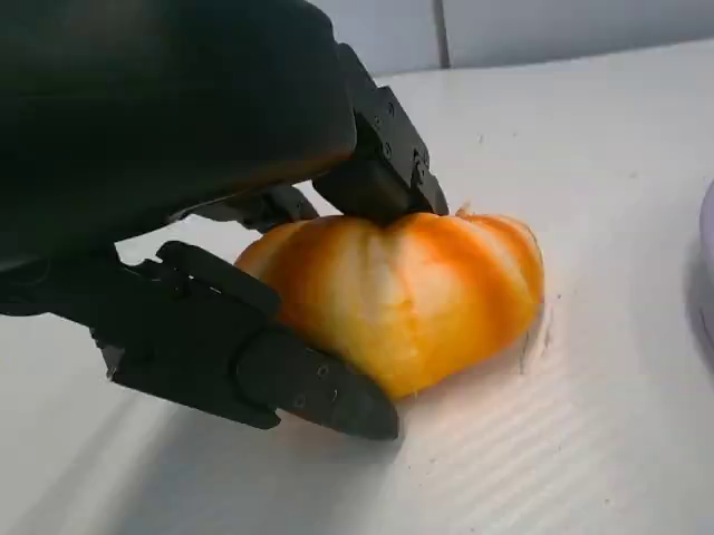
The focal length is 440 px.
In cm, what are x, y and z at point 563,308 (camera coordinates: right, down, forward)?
(7.6, 1.5, 16.5)

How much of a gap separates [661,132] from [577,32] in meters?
0.177

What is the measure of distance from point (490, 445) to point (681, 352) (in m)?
0.070

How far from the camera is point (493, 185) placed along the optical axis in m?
0.245

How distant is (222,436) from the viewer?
6.11 inches

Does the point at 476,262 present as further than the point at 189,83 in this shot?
Yes

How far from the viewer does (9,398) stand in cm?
19.7

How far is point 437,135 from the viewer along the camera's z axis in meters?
0.314

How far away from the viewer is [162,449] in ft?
0.513

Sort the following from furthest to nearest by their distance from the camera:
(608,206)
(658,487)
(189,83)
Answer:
(608,206), (658,487), (189,83)

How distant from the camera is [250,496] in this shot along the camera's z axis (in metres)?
0.135

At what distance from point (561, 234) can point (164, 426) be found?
0.184 m

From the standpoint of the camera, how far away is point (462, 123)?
1.059ft

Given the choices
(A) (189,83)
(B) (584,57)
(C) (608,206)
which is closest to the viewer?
(A) (189,83)

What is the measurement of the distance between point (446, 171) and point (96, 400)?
8.63 inches

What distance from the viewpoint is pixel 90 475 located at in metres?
0.155

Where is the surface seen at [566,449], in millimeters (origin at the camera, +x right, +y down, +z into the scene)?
(58, 52, 124)

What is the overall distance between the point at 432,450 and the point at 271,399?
0.209 ft

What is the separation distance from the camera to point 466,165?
0.884 ft

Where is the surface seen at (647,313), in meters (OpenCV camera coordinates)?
(0.100, 0.016, 0.154)

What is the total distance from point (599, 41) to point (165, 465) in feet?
1.436

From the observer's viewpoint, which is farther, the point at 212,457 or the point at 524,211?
the point at 524,211

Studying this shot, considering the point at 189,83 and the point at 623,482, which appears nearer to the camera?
the point at 189,83
